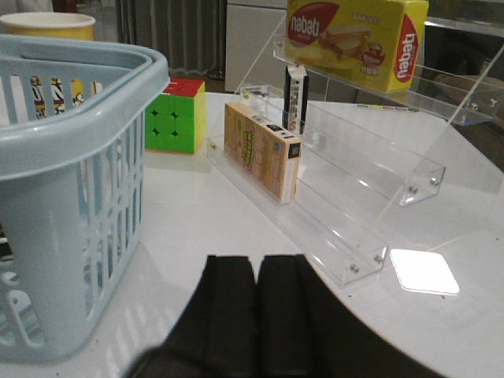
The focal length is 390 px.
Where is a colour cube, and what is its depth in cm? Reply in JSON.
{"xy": [176, 116], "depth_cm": 56.8}
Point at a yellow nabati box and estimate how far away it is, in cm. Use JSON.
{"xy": [365, 42], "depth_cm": 42.5}
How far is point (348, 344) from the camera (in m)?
0.07
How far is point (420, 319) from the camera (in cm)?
33.8
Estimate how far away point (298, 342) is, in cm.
8.0
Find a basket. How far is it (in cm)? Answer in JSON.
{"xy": [51, 279], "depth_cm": 23.8}
